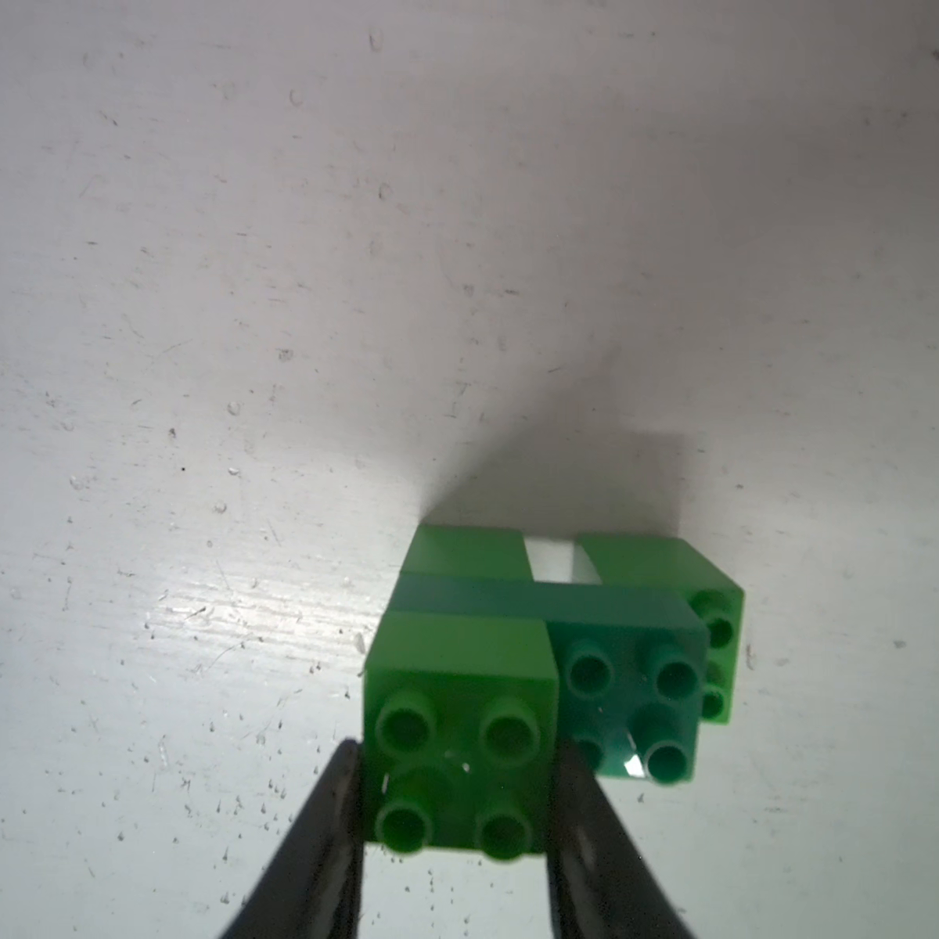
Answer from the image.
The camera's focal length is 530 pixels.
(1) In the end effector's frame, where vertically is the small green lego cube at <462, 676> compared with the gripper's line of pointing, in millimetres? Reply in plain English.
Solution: Nudge it 21 mm up.
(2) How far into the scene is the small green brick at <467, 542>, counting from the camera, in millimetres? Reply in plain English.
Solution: Depth: 148 mm.
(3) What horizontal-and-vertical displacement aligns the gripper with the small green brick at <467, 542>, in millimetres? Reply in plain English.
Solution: 2 mm right and 3 mm up, then it's aligned.
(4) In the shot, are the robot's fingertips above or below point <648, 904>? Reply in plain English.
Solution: In the shot, the robot's fingertips are above point <648, 904>.
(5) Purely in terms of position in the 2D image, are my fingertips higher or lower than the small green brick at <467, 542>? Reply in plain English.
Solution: The fingertips are lower in the 2D image.
